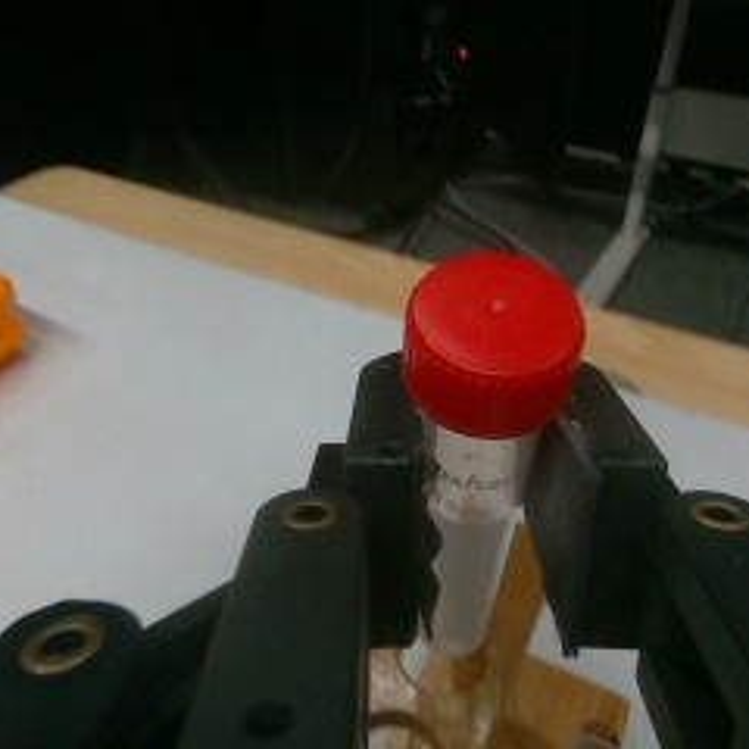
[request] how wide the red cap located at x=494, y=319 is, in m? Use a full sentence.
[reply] To fit around the red cap located at x=494, y=319, the fingers should spread 0.017 metres.
